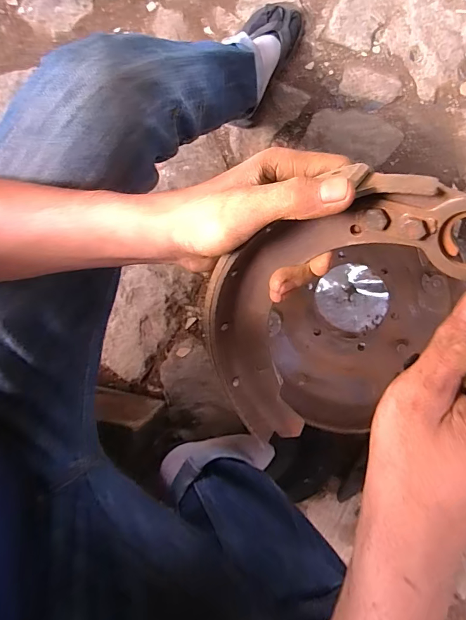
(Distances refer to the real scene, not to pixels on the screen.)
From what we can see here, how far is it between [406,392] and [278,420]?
15.1cm

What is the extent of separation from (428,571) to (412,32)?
75.5 centimetres

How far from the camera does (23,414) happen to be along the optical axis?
0.410 metres

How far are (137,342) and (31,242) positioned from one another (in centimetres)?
45.3

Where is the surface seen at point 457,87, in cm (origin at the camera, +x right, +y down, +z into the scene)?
(40.4, -40.0, 56.5)

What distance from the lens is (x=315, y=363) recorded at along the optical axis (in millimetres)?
496

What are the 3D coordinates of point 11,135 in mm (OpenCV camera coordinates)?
(-152, -128, 282)

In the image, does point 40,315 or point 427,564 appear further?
point 40,315

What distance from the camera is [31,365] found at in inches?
15.37

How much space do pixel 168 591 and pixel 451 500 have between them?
305 millimetres

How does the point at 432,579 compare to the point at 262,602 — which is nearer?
the point at 432,579

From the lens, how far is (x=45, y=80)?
264 mm

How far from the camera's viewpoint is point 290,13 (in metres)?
0.572

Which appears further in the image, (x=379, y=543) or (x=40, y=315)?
(x=40, y=315)

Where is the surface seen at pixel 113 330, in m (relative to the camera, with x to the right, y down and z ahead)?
(-0.181, 0.015, 0.706)

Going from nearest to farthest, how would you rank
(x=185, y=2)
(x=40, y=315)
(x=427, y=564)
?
(x=427, y=564)
(x=40, y=315)
(x=185, y=2)

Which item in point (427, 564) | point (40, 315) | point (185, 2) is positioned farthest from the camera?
point (185, 2)

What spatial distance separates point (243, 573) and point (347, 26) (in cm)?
77.3

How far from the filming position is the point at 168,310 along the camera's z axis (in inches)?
26.86

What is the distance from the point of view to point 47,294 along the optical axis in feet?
1.187

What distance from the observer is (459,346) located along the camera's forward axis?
0.161 m

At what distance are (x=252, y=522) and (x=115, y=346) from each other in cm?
35.3

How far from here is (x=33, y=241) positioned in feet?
0.831
